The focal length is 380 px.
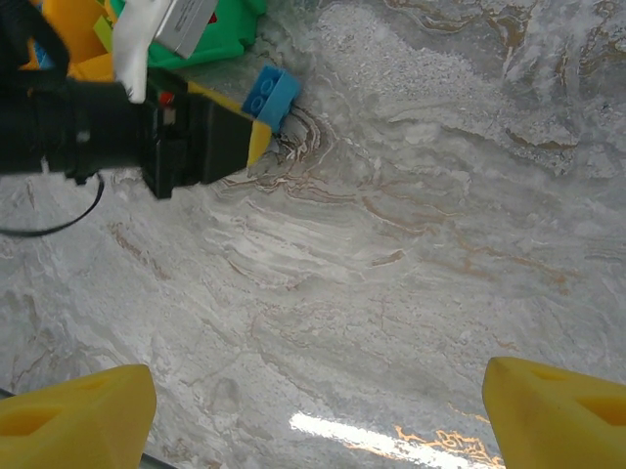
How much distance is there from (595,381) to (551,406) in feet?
0.049

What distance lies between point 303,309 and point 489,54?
8.81 inches

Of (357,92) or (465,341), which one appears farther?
(357,92)

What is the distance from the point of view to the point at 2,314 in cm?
52.5

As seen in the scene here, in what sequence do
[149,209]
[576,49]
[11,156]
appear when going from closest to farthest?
1. [11,156]
2. [576,49]
3. [149,209]

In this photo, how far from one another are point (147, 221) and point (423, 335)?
30.2 centimetres

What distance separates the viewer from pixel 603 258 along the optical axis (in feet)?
0.690

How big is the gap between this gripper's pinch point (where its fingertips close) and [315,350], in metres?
0.201

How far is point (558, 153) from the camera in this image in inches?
8.96

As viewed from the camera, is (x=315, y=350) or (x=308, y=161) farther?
(x=308, y=161)

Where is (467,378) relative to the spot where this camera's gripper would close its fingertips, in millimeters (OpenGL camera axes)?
(93, -54, -142)

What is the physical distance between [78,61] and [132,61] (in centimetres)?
28.2

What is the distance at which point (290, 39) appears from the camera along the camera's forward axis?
34.2 centimetres

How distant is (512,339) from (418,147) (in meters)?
0.140

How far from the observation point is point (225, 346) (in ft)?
1.080

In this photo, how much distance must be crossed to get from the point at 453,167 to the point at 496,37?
0.303 feet

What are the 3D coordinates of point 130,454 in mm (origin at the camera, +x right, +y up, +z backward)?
(-41, -49, -84)

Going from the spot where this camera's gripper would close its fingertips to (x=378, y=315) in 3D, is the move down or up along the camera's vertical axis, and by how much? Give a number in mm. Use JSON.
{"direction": "down", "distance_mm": 21}

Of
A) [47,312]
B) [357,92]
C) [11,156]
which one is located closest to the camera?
[11,156]

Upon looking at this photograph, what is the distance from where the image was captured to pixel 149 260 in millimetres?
392

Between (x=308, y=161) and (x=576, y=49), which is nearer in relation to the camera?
(x=576, y=49)

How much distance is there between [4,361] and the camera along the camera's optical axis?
0.505 m

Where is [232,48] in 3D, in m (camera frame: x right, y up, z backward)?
(-0.071, 0.162, -0.330)

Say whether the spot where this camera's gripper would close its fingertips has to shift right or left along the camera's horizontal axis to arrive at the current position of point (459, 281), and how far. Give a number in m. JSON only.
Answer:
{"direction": "right", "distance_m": 0.092}

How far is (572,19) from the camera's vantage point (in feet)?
0.767

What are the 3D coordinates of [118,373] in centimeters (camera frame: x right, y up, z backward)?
(-4.3, -3.1, -8.3)

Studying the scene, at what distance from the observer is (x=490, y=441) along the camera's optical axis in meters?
0.224
